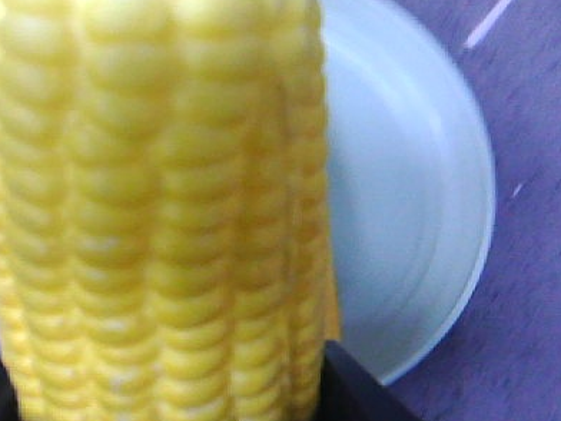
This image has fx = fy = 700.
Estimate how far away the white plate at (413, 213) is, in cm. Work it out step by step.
Actual span ≈ 14.5 cm
Endpoints: (400, 8), (423, 355)
Apparent span = √((423 − 400)² + (355 − 8)²) = 348 px
Distance from the camera = focal length × actual span / apparent span = 700 × 14.5 / 348 = 29.2 cm
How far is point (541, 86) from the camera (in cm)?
32.6
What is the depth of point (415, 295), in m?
0.29
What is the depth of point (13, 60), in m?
0.07
